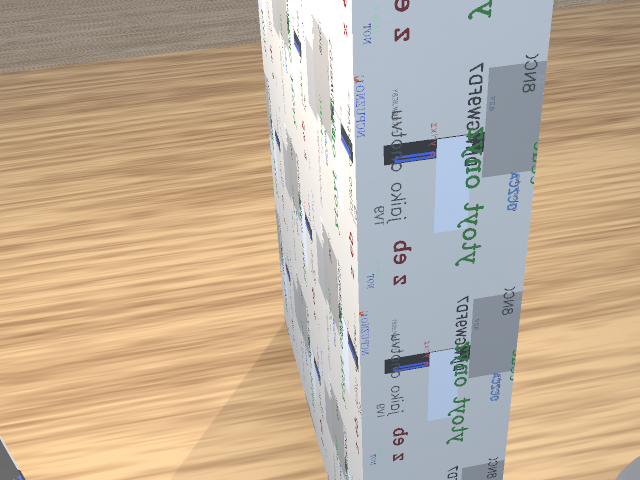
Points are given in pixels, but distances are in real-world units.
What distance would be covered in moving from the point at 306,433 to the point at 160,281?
0.17 m

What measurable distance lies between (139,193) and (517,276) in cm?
43.1

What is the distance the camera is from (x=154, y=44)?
2.91 metres

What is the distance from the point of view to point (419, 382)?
0.968ft

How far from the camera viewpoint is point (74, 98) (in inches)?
31.71

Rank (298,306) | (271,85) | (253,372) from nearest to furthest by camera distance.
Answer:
1. (271,85)
2. (298,306)
3. (253,372)

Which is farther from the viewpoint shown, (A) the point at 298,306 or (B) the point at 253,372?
(B) the point at 253,372

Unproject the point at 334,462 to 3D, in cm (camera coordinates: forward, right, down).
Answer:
(39.1, 0.6, 9.8)

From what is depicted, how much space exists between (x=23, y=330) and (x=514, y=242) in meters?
0.36

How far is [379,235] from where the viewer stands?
25.9cm

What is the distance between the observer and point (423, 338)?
28.5 cm

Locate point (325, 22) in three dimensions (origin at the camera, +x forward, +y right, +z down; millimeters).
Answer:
(257, 2, -63)

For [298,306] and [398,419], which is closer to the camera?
[398,419]

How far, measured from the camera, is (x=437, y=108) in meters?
0.24

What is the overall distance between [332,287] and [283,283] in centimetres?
18.3

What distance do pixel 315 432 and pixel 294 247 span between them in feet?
0.33

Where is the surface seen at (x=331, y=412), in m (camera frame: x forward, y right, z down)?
(0.375, 0.005, 0.073)

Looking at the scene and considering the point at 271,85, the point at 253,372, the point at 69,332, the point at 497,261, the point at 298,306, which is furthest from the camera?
the point at 69,332

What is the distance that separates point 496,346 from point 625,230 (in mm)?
334

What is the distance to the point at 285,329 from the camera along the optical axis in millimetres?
521

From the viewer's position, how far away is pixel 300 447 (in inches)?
17.49

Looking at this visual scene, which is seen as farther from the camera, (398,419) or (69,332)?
(69,332)

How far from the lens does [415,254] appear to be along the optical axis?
26.5 cm
